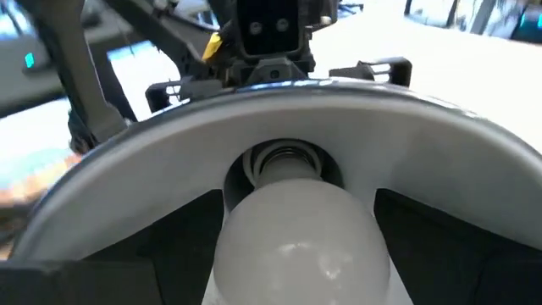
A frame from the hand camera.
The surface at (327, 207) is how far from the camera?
76 millimeters from the camera.

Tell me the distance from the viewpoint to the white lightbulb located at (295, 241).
About 69 millimeters from the camera.

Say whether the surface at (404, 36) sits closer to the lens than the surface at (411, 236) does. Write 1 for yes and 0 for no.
0

